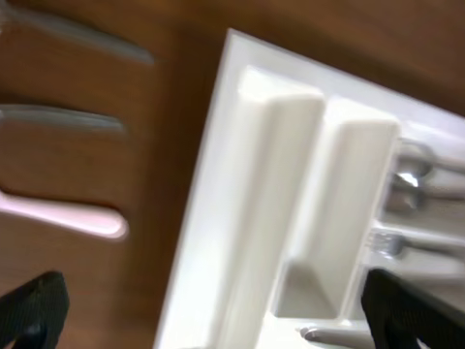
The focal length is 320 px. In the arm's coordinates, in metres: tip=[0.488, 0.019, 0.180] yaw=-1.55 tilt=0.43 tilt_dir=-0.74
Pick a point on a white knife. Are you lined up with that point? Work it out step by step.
White knife: at (14, 203)
Spot straight below the gripper: (150, 183)
Gap right in the image ~ -0.105 m
Gap up in the image ~ -0.012 m
Image right, in the arm's axes = (cos(yaw), sin(yaw)) = (cos(-1.55), sin(-1.55)) = (0.021, -1.000)
Image up, in the arm's axes = (-sin(yaw), cos(yaw)) = (1.000, 0.021)
Move = gap right * image right + gap up * image up = -0.105 * (0.021, -1.000) + (-0.012) * (1.000, 0.021) = (-0.014, 0.105) m
New position = tip + move = (0.488, 0.019) + (-0.014, 0.105) = (0.474, 0.124) m
Distance to move = sqrt((-0.014)**2 + 0.105**2) = 0.106 m
Lined up (within 0.02 m)? 0.106 >= 0.02, so no
